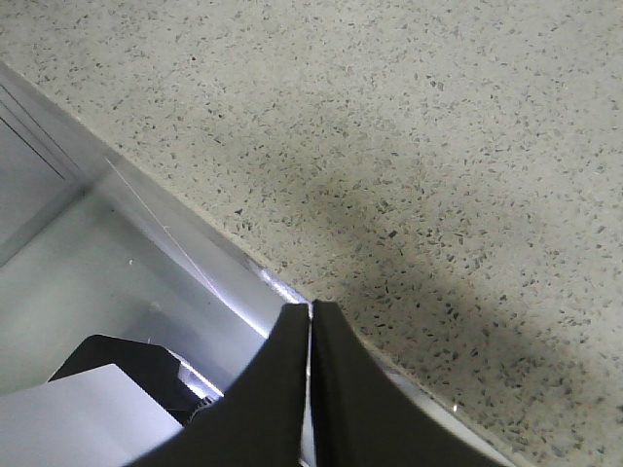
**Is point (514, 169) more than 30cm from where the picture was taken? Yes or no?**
No

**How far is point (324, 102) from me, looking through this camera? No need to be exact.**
The distance from the camera to point (324, 102) is 23cm.

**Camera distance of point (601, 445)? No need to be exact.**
Seen from the camera, point (601, 445) lies at a depth of 17cm.

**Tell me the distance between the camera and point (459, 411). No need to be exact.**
From where the picture was taken, point (459, 411) is about 17cm away.

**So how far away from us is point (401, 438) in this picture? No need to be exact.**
From the look of it, point (401, 438) is 6cm from the camera.

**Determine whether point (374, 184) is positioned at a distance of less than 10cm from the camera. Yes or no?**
No

